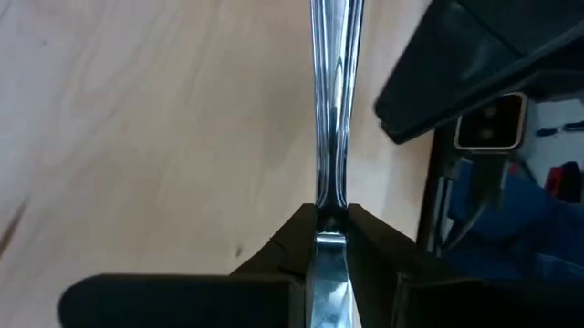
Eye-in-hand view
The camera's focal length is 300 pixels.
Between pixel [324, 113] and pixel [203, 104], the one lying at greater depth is pixel [203, 104].
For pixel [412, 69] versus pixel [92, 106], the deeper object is pixel [92, 106].
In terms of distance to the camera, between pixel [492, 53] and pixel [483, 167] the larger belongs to pixel [483, 167].
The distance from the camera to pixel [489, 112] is 22 cm.
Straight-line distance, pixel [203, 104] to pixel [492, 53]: 12 cm.
